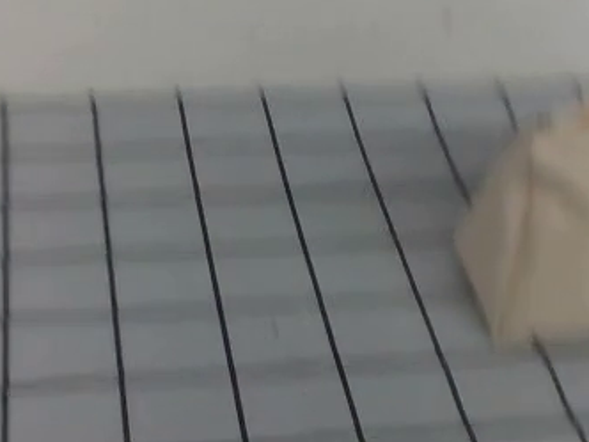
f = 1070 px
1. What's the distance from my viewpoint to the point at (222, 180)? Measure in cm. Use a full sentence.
Looking through the camera, the point at (222, 180) is about 53.1 centimeters away.
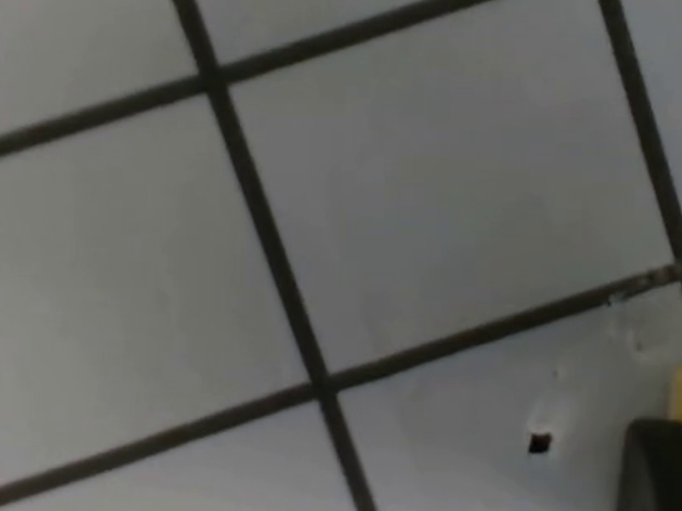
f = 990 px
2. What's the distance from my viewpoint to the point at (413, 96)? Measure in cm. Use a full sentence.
Looking through the camera, the point at (413, 96) is about 12.0 centimeters away.
